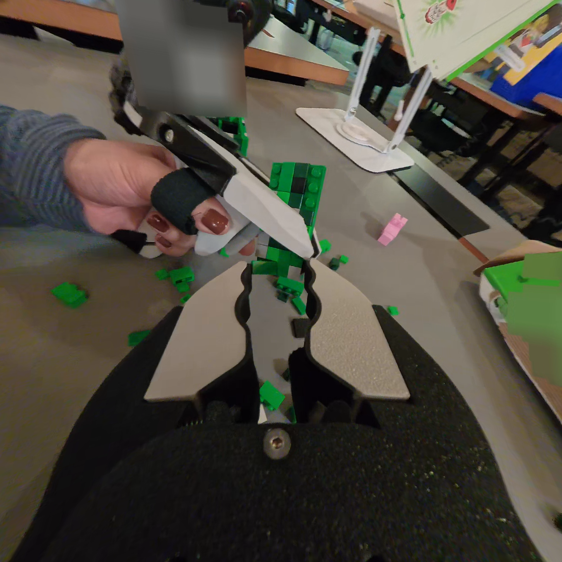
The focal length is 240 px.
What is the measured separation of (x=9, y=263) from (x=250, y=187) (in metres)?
0.19

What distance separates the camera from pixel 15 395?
0.418ft

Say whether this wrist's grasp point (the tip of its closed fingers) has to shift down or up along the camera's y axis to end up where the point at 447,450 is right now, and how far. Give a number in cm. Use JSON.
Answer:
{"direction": "down", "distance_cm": 4.7}

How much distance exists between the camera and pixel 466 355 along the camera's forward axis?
22.4 centimetres

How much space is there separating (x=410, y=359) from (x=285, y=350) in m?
0.12

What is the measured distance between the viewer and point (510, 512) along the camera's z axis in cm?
4.4

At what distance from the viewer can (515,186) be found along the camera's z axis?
2882 millimetres

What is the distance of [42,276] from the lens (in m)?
0.17

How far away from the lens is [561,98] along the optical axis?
1176 mm

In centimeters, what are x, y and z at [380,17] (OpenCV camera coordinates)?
(15.0, -39.6, 35.4)

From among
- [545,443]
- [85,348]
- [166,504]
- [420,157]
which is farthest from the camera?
[420,157]

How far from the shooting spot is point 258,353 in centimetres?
17.5

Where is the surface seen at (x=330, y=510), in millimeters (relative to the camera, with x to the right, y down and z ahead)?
(9, 40, 41)

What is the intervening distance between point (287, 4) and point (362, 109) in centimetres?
433.4

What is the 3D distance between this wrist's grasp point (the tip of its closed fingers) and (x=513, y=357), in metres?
0.27

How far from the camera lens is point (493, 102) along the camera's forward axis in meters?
1.17

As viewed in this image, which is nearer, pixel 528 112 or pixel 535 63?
pixel 535 63

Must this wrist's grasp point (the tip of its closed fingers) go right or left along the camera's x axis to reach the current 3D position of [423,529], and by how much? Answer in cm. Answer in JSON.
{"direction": "right", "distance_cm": 2.5}

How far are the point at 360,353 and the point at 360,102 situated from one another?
249.7cm

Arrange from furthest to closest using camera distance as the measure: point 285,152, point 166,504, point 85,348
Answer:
point 285,152, point 85,348, point 166,504

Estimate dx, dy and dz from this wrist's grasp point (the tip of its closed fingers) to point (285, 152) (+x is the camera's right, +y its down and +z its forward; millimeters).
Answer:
(9, -189, 221)

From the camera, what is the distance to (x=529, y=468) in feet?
0.58

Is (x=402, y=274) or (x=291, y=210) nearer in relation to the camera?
(x=291, y=210)

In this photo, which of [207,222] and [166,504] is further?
[207,222]

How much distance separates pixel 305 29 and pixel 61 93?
415.3 centimetres

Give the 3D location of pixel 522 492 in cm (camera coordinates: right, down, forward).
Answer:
(16.9, 14.8, 16.5)

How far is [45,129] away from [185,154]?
9.5 centimetres
